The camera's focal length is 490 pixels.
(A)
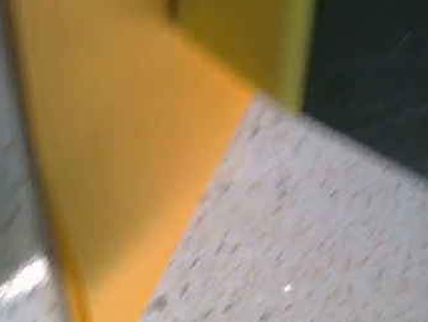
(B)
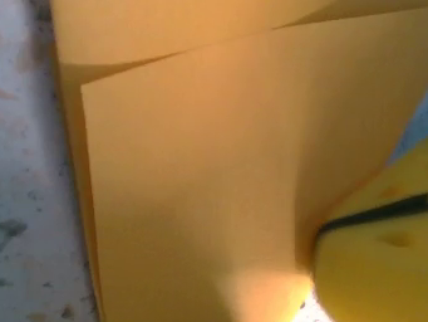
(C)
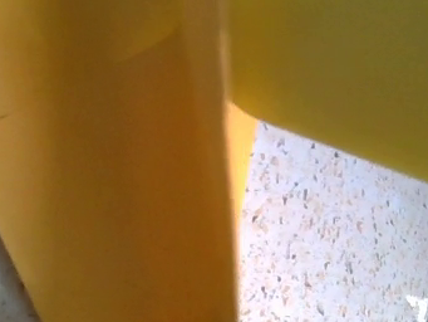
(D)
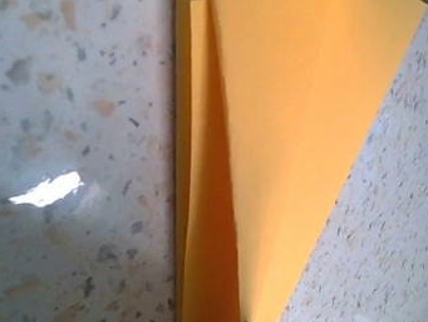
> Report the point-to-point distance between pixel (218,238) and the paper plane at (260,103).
Looks like 2.5 cm.
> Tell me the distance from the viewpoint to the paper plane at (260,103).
The camera is 8.6 cm from the paper plane at (260,103).
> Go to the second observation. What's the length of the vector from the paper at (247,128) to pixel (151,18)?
They're about 2.5 cm apart.
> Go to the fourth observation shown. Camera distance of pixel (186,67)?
The camera is 6.9 cm from pixel (186,67).
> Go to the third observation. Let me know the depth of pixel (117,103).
I'd say 8.7 cm.
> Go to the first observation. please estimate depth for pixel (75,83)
It's 10.4 cm away.
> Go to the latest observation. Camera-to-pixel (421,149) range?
17.3 cm or so.
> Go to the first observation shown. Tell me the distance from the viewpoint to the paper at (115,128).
I'd estimate 11.3 cm.
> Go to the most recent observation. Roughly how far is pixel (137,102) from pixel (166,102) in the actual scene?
Just about 0.5 cm.
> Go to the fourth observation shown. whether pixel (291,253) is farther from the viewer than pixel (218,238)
yes
